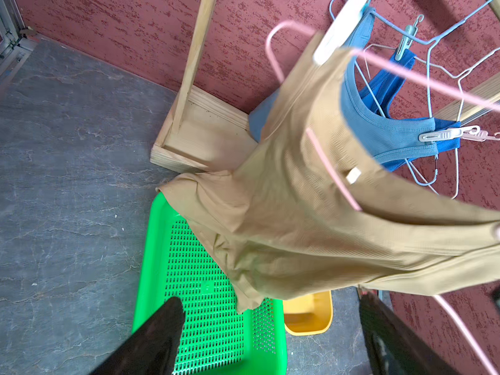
Within the frame, could more equal-width items be lined up side by side to the right of the white clothespin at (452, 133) than to its left? -> no
Want the white clothespin farther from the image centre? Push it from which side, left or right? -> left
